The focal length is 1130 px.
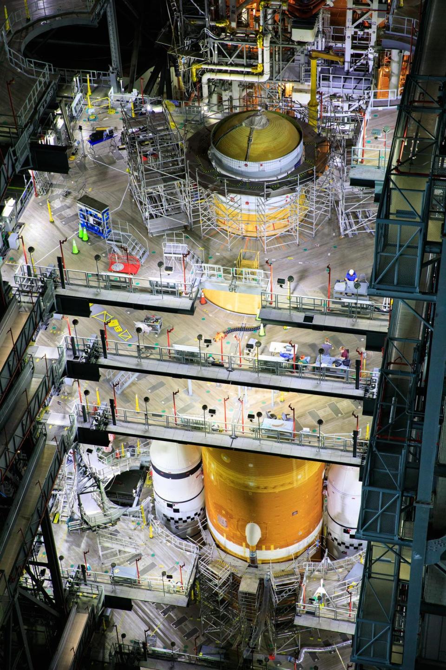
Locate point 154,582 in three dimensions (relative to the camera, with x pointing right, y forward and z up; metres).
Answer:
(-3.34, 55.34, -12.05)

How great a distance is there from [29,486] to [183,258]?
490 inches

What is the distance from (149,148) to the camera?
2112 inches

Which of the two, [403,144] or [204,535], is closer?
[403,144]

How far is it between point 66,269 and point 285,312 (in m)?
10.2

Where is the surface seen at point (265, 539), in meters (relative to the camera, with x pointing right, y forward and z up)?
(2.11, 56.38, -10.15)

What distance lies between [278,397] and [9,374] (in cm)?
1623

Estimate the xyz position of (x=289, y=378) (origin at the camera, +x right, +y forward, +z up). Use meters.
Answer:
(2.95, 50.59, -1.92)

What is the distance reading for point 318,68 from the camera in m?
59.3

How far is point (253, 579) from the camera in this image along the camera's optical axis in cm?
5562

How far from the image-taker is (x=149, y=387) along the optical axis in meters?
55.2

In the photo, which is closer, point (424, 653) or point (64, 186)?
point (424, 653)

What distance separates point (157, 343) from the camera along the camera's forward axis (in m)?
53.2

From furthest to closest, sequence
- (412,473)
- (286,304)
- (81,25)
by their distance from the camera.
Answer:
(81,25), (286,304), (412,473)

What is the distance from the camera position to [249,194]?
50875 millimetres

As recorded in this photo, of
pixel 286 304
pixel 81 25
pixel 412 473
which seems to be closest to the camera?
pixel 412 473

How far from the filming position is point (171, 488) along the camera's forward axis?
57125mm

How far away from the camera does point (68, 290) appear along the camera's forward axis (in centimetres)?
5150

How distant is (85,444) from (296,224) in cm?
1531

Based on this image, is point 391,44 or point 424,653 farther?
point 391,44

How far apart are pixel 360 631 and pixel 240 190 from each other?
905 inches

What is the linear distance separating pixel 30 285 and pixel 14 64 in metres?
12.9

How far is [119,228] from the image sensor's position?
5425cm
